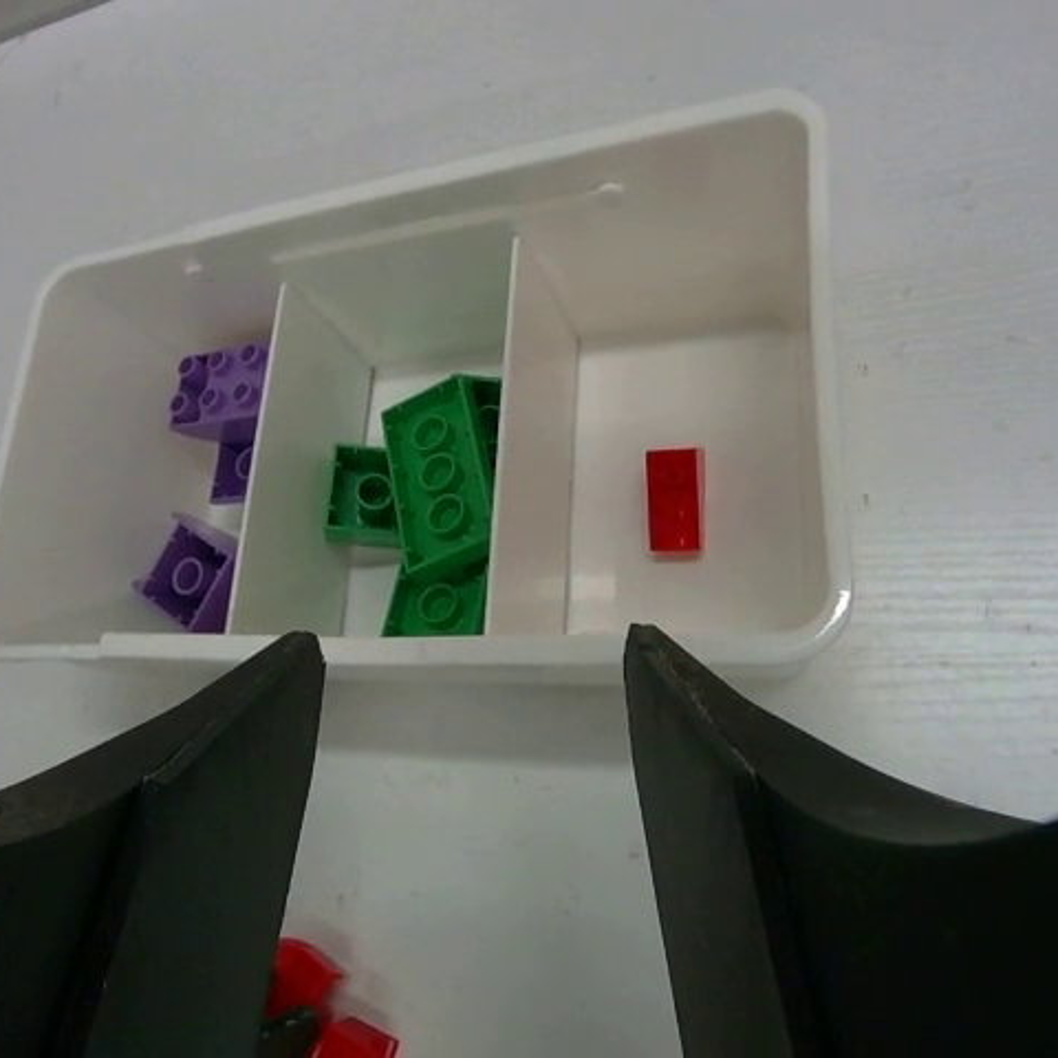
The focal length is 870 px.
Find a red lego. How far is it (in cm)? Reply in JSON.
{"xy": [671, 468], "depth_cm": 27.2}
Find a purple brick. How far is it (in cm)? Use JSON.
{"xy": [225, 472], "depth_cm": 34.0}
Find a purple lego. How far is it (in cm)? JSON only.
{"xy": [192, 578], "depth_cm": 31.5}
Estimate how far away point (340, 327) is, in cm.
32.1
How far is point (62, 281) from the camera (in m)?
0.31
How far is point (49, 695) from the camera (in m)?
0.38
